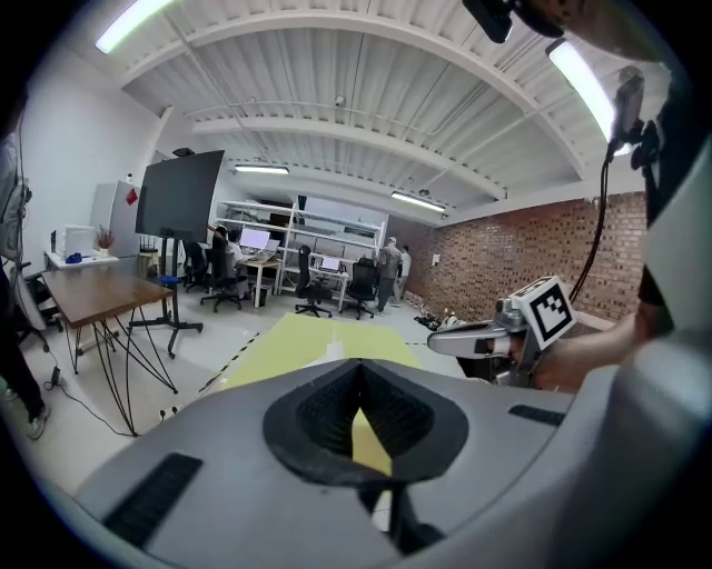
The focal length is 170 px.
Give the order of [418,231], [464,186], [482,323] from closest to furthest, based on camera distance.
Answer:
1. [482,323]
2. [464,186]
3. [418,231]

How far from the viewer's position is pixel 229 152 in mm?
2507

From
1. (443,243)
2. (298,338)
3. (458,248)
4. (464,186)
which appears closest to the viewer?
(298,338)

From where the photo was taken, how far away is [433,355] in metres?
2.167

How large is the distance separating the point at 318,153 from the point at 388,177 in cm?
147.2

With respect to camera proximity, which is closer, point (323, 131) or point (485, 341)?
point (485, 341)

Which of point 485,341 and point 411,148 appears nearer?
point 485,341

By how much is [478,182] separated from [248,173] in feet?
16.203

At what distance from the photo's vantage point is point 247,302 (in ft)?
8.339

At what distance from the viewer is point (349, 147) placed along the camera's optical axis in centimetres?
235.6

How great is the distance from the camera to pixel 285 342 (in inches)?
21.88

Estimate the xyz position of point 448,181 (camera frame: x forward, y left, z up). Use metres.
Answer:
(2.716, -1.761, 1.906)

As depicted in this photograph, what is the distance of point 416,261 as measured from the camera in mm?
5311

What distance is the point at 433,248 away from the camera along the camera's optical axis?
4.457 m

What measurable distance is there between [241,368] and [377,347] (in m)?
0.495

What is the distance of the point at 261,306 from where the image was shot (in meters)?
2.579

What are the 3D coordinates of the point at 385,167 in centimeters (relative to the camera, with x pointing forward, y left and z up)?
(279.7, -53.9, 214.8)

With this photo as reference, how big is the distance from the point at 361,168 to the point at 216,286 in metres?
3.281

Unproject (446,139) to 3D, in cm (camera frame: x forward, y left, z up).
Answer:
(168.4, -119.3, 188.7)

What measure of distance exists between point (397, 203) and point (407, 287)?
9.331 ft

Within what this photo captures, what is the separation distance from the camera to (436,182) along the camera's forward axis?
288.3 cm

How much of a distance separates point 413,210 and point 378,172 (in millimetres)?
1448

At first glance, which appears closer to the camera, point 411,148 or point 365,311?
point 411,148
